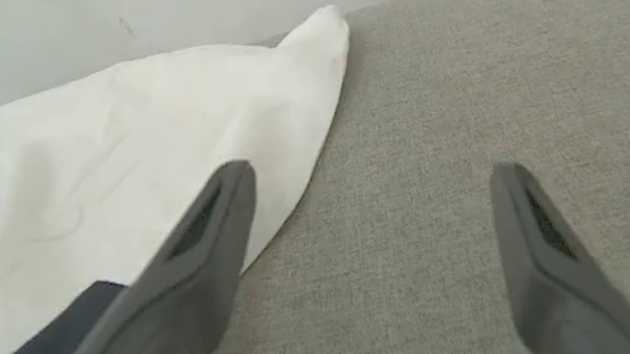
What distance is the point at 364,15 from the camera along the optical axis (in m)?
0.38

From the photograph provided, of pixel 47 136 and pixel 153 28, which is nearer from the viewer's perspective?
pixel 47 136

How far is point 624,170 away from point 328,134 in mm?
128

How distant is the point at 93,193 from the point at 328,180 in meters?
0.12

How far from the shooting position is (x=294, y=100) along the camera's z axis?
0.30 meters

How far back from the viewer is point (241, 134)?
282 mm

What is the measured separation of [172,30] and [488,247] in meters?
0.46

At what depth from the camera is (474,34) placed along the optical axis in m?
0.31

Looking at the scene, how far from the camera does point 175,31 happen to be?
1.884ft

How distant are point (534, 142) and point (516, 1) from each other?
138mm

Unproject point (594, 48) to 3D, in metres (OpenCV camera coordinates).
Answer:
(0.128, -0.059, 0.258)

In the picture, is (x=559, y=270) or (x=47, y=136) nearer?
(x=559, y=270)

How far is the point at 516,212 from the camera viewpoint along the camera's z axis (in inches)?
3.67

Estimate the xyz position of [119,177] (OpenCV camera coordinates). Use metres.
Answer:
(-0.094, -0.001, 0.298)

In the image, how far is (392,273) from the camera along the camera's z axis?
20.1 cm

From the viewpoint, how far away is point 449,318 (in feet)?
0.60

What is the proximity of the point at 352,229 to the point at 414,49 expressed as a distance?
0.435ft

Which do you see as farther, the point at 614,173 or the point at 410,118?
the point at 410,118

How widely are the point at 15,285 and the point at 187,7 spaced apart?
1.177ft

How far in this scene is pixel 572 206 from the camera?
19.5 cm

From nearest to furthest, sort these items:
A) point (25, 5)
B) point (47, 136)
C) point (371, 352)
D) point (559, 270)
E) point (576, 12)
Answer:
point (559, 270)
point (371, 352)
point (576, 12)
point (47, 136)
point (25, 5)

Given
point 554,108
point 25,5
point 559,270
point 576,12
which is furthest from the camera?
point 25,5

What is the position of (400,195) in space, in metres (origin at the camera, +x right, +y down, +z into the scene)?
(0.032, 0.007, 0.227)
